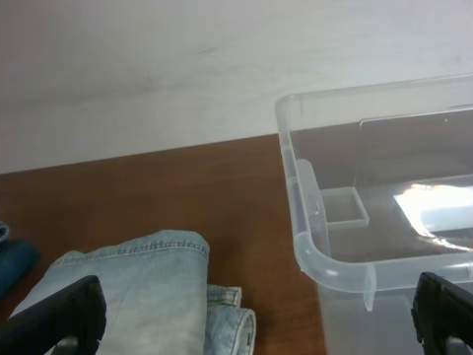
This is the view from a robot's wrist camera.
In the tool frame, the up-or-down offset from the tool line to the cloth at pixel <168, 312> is 5 inches down.
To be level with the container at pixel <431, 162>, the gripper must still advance 12 inches.
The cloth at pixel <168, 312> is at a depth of 10 inches.
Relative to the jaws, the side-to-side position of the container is 8 inches to the right.
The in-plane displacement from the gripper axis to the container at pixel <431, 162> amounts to 8 inches to the right and 3 inches down.
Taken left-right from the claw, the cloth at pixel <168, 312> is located 3 inches to the left.
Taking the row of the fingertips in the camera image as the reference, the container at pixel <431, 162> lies above it.
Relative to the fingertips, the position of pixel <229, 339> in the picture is lower.
